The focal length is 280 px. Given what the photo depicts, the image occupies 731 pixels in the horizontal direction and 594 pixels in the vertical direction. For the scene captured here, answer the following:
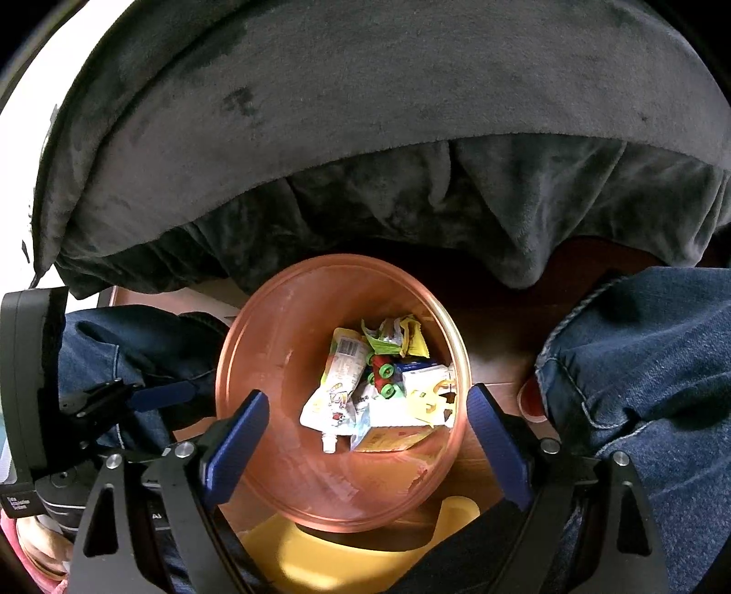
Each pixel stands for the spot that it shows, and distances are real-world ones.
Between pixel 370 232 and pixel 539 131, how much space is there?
0.542ft

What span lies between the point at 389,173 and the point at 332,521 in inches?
10.47

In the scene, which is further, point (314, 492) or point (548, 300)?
point (548, 300)

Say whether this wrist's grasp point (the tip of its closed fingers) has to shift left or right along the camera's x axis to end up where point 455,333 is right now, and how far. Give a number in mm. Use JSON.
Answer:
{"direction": "right", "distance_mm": 61}

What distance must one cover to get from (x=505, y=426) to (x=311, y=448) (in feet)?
0.923

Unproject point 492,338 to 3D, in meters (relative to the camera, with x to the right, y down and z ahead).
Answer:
(0.191, 0.033, 0.403)

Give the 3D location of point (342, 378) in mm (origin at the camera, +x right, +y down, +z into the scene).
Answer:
(-33, 79, 352)

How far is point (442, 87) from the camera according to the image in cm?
8.9

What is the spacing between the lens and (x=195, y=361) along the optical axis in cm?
35.2

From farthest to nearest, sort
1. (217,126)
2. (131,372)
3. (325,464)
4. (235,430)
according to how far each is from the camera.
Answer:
1. (325,464)
2. (131,372)
3. (217,126)
4. (235,430)

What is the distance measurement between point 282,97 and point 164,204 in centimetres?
14.4

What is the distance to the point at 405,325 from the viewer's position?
0.988 feet

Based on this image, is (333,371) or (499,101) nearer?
(499,101)

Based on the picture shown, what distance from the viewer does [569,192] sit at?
0.441 ft

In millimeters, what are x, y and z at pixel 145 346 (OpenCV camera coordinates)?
(-269, 36, 259)

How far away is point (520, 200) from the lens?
13.8 cm

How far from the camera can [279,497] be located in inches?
8.26

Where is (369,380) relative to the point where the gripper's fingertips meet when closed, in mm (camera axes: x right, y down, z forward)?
(0, 42, 213)

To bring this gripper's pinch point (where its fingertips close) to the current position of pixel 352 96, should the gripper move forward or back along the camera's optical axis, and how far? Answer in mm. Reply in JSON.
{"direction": "back", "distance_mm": 31}

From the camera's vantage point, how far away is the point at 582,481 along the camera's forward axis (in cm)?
5.3

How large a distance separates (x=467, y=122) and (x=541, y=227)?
0.092 m

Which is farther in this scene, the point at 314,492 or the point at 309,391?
the point at 309,391

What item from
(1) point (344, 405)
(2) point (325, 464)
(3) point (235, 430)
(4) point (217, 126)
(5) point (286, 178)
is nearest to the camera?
(3) point (235, 430)

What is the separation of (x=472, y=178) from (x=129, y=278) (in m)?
0.452

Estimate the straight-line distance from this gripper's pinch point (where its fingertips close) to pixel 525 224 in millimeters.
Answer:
137

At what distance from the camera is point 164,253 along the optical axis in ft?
0.869

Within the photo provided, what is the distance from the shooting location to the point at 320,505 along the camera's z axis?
0.701ft
